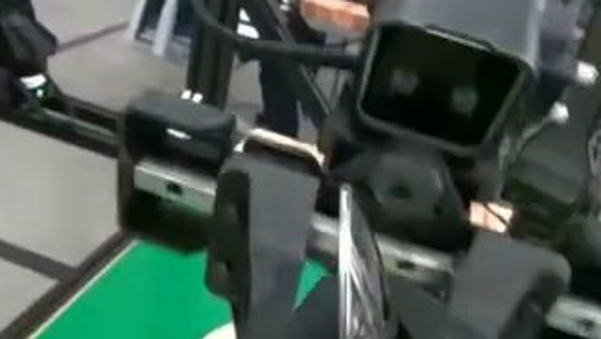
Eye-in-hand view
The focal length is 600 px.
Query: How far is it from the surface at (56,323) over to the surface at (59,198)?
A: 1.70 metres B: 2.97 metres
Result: A
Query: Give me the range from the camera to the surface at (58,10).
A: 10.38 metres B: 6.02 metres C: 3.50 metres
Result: C
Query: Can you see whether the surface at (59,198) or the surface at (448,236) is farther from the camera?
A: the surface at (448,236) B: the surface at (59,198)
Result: B
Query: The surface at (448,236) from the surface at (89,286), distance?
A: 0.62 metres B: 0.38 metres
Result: B
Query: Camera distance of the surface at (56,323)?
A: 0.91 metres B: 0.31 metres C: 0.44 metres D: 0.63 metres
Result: C
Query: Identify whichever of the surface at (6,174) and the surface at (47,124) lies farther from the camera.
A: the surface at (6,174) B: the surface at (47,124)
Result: A
